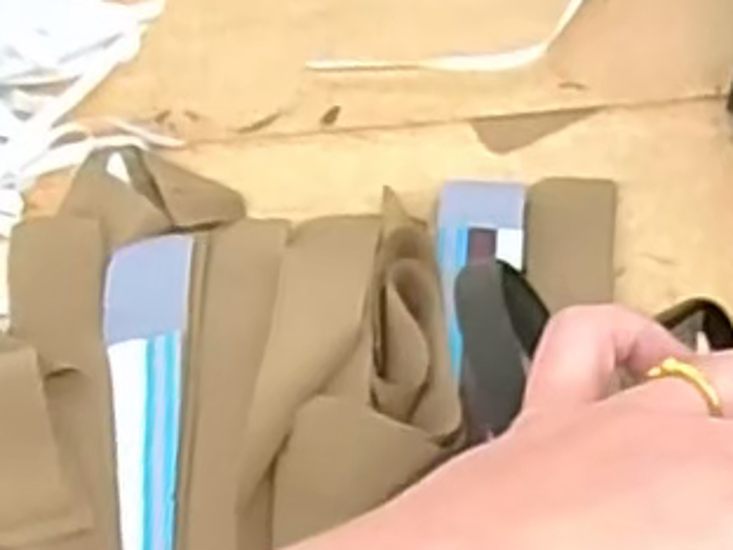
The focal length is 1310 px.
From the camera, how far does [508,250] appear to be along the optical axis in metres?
0.616

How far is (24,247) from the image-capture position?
619 millimetres

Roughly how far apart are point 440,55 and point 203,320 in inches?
7.86

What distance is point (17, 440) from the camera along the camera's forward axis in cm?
55.5

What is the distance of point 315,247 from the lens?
61.2 centimetres

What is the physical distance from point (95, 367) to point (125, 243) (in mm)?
71

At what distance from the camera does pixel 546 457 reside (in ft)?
0.849

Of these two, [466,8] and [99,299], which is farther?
[466,8]

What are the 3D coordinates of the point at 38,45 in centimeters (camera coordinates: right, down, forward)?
(-16.2, -11.4, 68.3)

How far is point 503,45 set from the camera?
695mm

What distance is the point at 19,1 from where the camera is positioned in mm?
688

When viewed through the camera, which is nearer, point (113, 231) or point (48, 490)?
point (48, 490)

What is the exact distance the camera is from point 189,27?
2.355 feet

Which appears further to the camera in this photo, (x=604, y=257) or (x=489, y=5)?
(x=489, y=5)

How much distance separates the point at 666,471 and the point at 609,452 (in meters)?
0.014

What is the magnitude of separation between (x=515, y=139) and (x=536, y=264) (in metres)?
0.082

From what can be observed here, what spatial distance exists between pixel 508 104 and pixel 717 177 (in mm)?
114

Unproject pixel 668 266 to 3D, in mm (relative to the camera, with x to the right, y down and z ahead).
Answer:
(148, -4, 635)

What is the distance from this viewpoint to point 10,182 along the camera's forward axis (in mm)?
660

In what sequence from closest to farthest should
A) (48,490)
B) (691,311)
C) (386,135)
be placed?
(691,311) → (48,490) → (386,135)

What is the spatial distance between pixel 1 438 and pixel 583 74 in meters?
0.340

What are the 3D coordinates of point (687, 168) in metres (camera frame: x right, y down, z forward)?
(0.162, -0.054, 0.654)

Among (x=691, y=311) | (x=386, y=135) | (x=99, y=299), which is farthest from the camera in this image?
(x=386, y=135)
